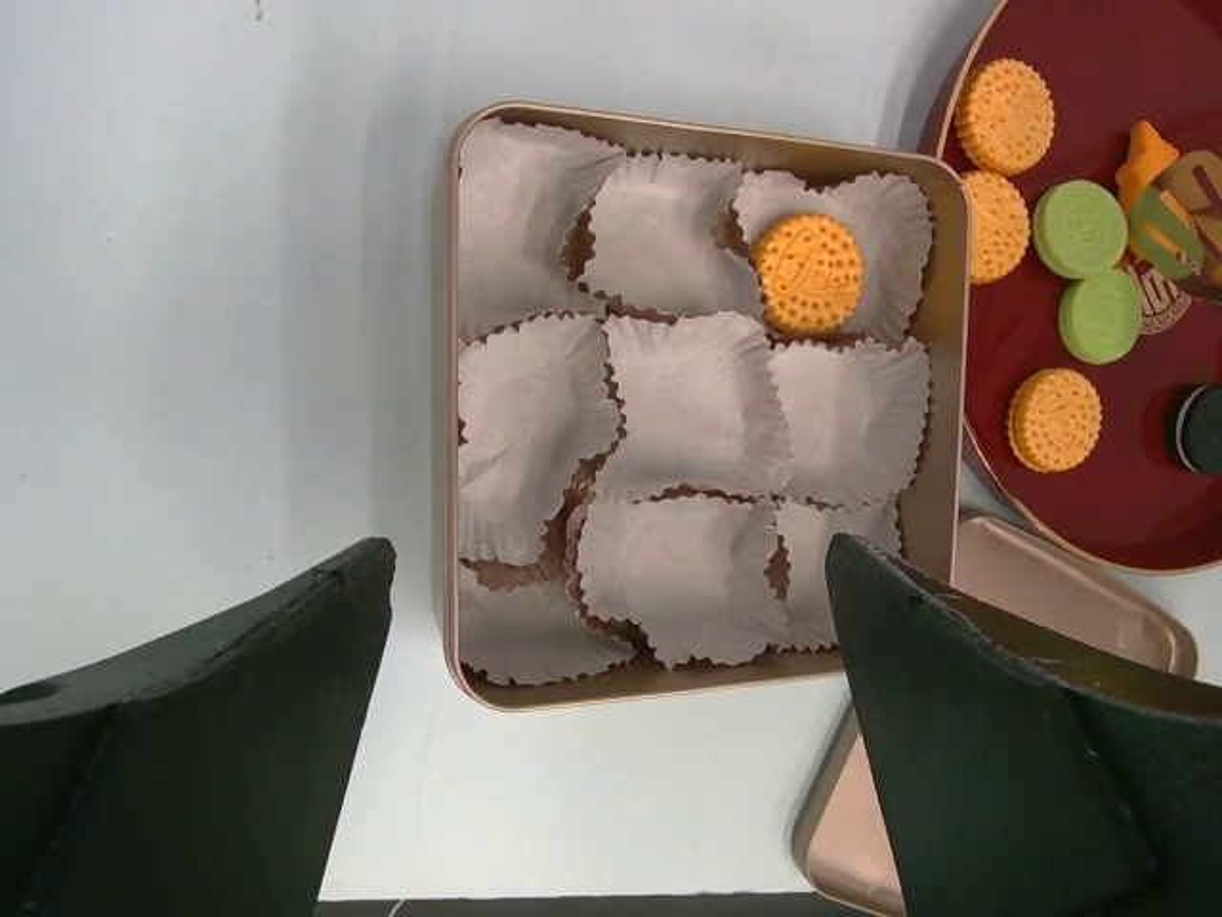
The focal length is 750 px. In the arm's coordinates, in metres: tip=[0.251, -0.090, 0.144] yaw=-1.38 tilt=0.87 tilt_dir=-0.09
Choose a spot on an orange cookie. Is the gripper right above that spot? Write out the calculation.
Orange cookie: at (1003, 113)
Spot straight below the gripper: (507, 496)
Gap right in the image ≈ 0.212 m
Gap up in the image ≈ 0.155 m
Image right, in the arm's axes = (cos(yaw), sin(yaw)) = (cos(-1.38), sin(-1.38)) = (0.190, -0.982)
Image up, in the arm's axes = (-sin(yaw), cos(yaw)) = (0.982, 0.190)
Move = gap right · image right + gap up · image up = 0.212 · (0.190, -0.982) + 0.155 · (0.982, 0.190) = (0.192, -0.179) m
New position = tip + move = (0.251, -0.090) + (0.192, -0.179) = (0.443, -0.269) m
Length of the move = √(0.192² + (-0.179)²) = 0.262 m
Lined up (within 0.02 m)? 0.262 ≥ 0.02, so no
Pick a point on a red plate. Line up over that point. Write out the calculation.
Red plate: at (1121, 62)
Spot straight below the gripper: (507, 496)
Gap right in the image ≈ 0.289 m
Gap up in the image ≈ 0.191 m
Image right, in the arm's axes = (cos(yaw), sin(yaw)) = (cos(-1.38), sin(-1.38)) = (0.190, -0.982)
Image up, in the arm's axes = (-sin(yaw), cos(yaw)) = (0.982, 0.190)
Move = gap right · image right + gap up · image up = 0.289 · (0.190, -0.982) + 0.191 · (0.982, 0.190) = (0.242, -0.248) m
New position = tip + move = (0.251, -0.090) + (0.242, -0.248) = (0.493, -0.338) m
Length of the move = √(0.242² + (-0.248)²) = 0.347 m
Lined up before the move (within 0.02 m)? 0.347 ≥ 0.02, so no
